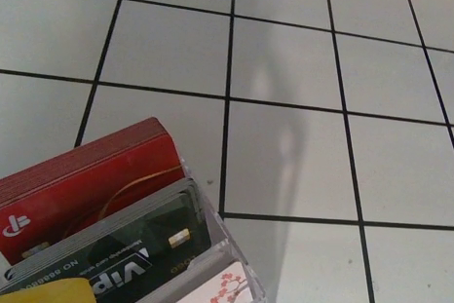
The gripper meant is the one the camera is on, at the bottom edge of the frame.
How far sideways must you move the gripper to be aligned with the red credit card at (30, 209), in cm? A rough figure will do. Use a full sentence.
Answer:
The side offset from the fingertips to the red credit card at (30, 209) works out to 11 cm to the left.
